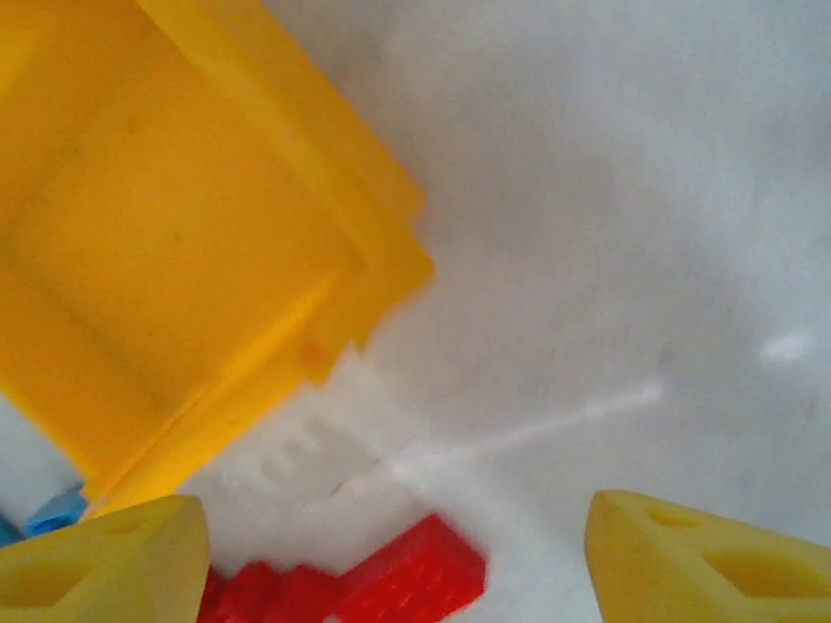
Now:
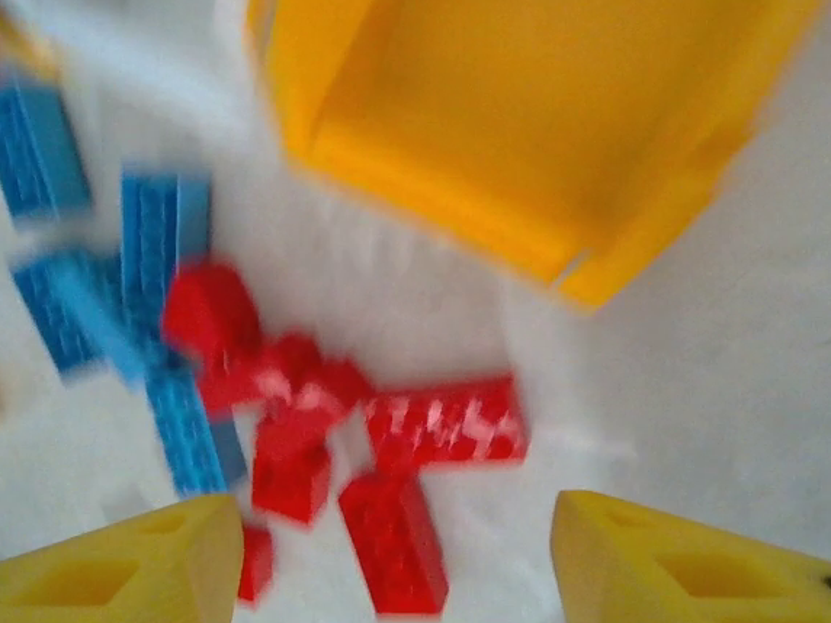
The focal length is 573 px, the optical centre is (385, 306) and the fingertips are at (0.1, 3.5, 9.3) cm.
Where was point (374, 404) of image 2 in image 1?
[340, 598]
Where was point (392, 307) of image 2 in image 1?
[306, 504]
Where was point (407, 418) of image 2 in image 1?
[371, 599]
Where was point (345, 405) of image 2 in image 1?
[316, 614]
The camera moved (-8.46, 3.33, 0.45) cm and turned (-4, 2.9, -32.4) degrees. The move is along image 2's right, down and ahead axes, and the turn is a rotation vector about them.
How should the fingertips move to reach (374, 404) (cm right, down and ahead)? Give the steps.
In image 1: (340, 598)
Lens distortion: small
With the camera's turn undone = (340, 598) rotated by (4, -2.9, 32.4) degrees = (178, 479)
Shift in x = 178 - 374 = -196 px
Pixels from centre = 178 - 385 = -207 px
Depth = (focal length * move right - pixels from centre * move ahead) / shift = (573 * (-8.46) - (-207) * 0.45) / (-196) = (-4847.58 - (-93.15)) / (-196) = -4754.43 / (-196) = 24.3 cm
Right of the camera = (x - centre x) * depth / focal length = (374 - 385) * 24.3 / 573 = -0.5 cm
Down from the camera = (y - centre y) * depth / focal length = (404 - 306) * 24.3 / 573 = 4.2 cm
From the fingertips = (right, down, depth) - fingertips = (-0.5, 4.2, 24.3) - (0.1, 3.5, 9.3) = (-0.6, 0.7, 15.0) cm
Between the fingers? no
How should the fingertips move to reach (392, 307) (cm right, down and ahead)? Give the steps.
In image 1: (306, 504)
Lens distortion: small
With the camera's turn undone = (306, 504) rotated by (4, -2.9, 32.4) degrees = (197, 384)
Shift in x = 197 - 392 = -195 px
Pixels from centre = 197 - 385 = -188 px
Depth = (focal length * move right - pixels from centre * move ahead) / shift = (573 * (-8.46) - (-188) * 0.45) / (-195) = (-4847.58 - (-84.6)) / (-195) = -4762.98 / (-195) = 24.4 cm
Right of the camera = (x - centre x) * depth / focal length = (392 - 385) * 24.4 / 573 = 0.3 cm
Down from the camera = (y - centre y) * depth / focal length = (307 - 306) * 24.4 / 573 = 0.0 cm
From the fingertips = (right, down, depth) - fingertips = (0.3, 0.0, 24.4) - (0.1, 3.5, 9.3) = (0.2, -3.5, 15.1) cm
Between the fingers? no
